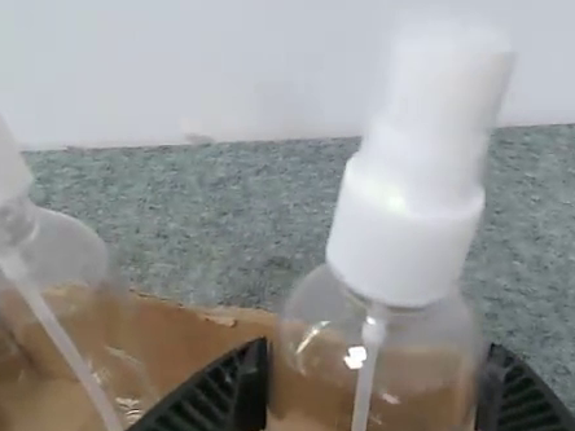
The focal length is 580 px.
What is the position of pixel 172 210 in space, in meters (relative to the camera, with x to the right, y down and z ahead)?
(-0.057, -0.002, 0.301)

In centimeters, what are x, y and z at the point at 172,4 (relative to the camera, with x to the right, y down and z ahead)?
(-5.6, -10.4, 30.1)

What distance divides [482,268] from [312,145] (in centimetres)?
13.0

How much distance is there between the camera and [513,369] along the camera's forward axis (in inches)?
4.29

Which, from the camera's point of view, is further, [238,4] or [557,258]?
[238,4]

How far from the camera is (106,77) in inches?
12.85

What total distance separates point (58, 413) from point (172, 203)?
122mm

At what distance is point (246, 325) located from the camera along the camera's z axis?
6.78 inches

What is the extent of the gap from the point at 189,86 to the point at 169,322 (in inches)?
7.15

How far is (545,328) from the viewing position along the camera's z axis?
0.725 ft

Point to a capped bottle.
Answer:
(393, 316)

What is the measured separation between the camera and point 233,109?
336 mm

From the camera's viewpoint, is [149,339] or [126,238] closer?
[149,339]

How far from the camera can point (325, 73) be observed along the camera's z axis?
0.322m

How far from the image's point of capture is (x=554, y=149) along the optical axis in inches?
12.33

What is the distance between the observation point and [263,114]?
1.108 ft

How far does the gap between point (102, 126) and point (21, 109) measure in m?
0.043

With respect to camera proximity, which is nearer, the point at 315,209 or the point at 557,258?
the point at 557,258
